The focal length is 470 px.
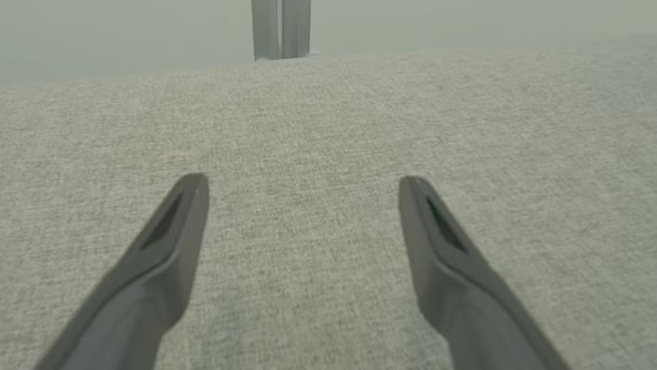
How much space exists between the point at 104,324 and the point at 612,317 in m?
0.125

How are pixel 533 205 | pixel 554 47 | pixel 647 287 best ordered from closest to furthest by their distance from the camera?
pixel 647 287 < pixel 533 205 < pixel 554 47

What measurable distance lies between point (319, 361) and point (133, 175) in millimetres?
101

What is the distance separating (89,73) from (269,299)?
530mm

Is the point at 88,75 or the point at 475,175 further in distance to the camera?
the point at 88,75

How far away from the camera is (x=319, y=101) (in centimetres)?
22.8

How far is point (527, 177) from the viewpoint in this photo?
177 millimetres

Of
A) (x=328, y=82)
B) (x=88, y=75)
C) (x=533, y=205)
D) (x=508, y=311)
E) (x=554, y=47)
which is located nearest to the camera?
(x=508, y=311)

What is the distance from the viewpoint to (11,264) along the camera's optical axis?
0.430 ft

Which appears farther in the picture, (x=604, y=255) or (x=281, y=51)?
(x=281, y=51)

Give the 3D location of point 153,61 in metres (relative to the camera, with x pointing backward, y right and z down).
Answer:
(-0.561, -0.221, -0.156)

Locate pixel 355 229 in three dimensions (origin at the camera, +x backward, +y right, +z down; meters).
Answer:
(-0.150, 0.009, 0.014)

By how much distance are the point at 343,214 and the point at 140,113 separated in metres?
0.119

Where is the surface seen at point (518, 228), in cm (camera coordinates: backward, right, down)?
(-15.4, 6.1, 1.4)

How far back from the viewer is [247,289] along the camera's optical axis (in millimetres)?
129

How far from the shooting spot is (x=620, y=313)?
0.424 ft

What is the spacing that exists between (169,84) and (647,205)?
0.731 ft

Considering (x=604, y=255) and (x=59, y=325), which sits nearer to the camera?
(x=59, y=325)

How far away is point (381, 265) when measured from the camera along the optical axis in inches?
5.45

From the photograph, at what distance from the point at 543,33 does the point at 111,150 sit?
710mm

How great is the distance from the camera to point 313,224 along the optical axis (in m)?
0.151

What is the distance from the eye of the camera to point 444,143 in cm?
19.5

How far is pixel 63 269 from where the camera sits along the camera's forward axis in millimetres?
131
